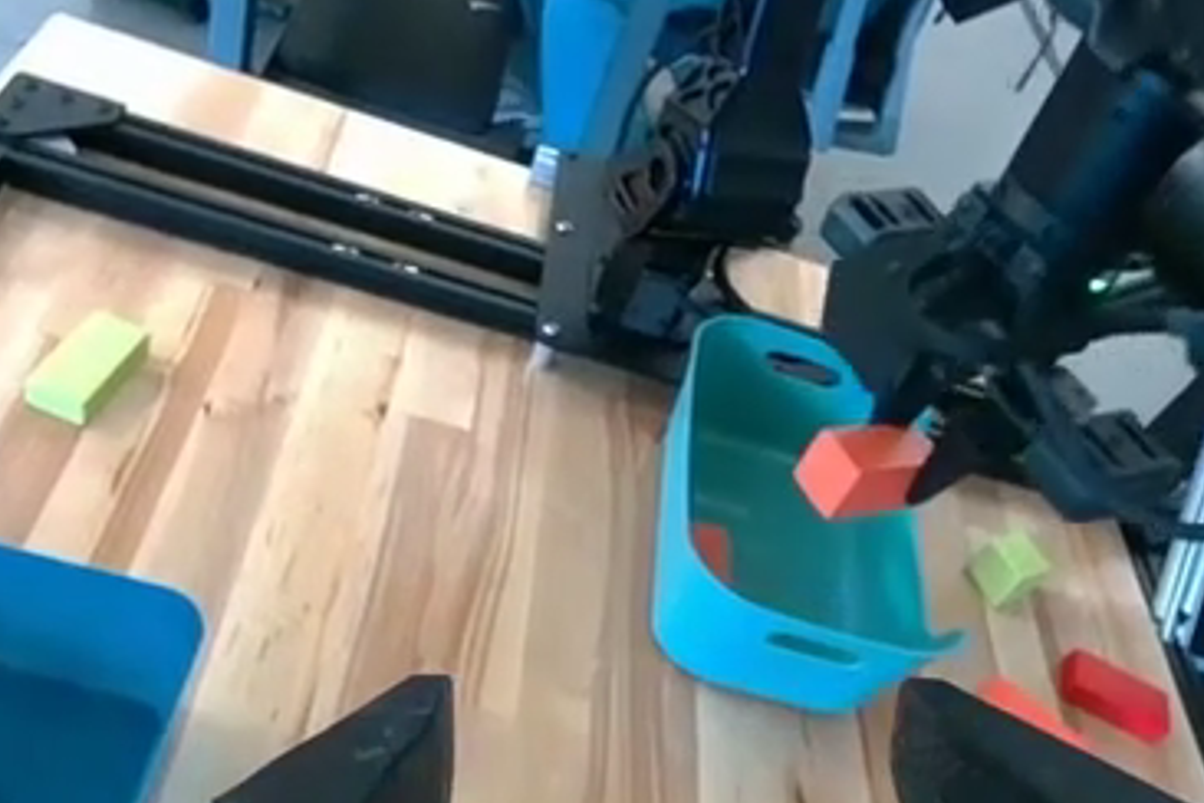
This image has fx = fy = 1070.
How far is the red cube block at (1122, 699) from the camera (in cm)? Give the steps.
Actual size ≈ 7.2 cm
Opposite edges: (1061, 669), (1170, 723)
Size in pixels = √((1170 − 1061)² + (723 − 669)²) = 122 px
Distance from the camera = focal length × actual size / size in pixels = 1070 × 7.2 / 122 = 63.1 cm
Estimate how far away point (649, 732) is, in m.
0.498
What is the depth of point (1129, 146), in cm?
34.7
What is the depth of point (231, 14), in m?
1.534
